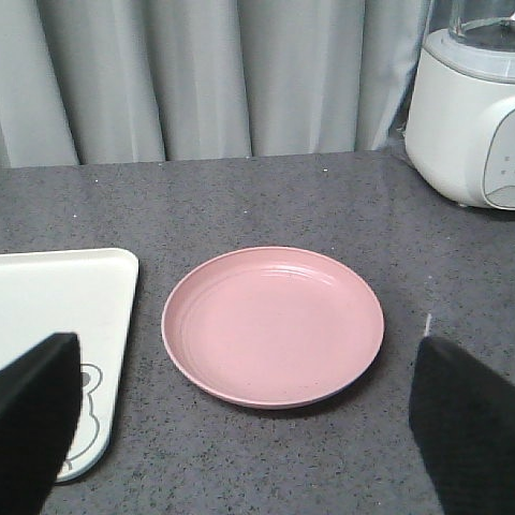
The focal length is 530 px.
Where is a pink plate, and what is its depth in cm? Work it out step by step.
Location: (271, 327)
Edge pixels: (162, 327), (383, 327)
Size in the image = 383 − 162 = 221 px
True size ≈ 19.6 cm
Distance = focal length × true size / size in the image = 530 × 19.6 / 221 = 47.0 cm
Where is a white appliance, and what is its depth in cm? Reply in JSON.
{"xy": [501, 131], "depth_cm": 56.3}
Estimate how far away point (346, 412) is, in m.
0.428
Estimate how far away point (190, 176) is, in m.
0.757
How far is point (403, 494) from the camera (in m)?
0.374
